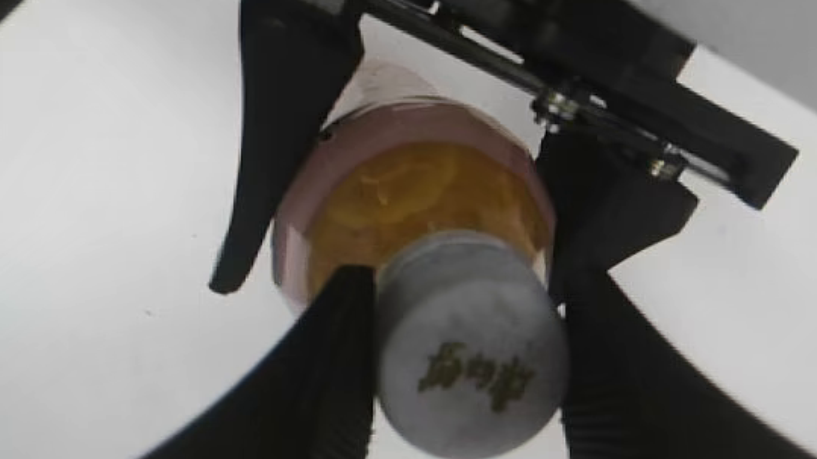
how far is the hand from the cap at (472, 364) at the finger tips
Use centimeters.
~1.3 cm
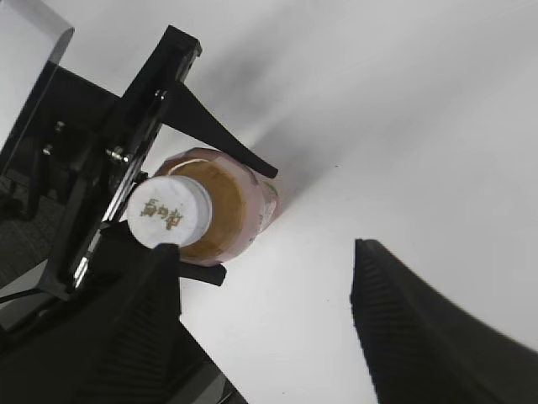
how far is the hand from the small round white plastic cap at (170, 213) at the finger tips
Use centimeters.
~6.2 cm
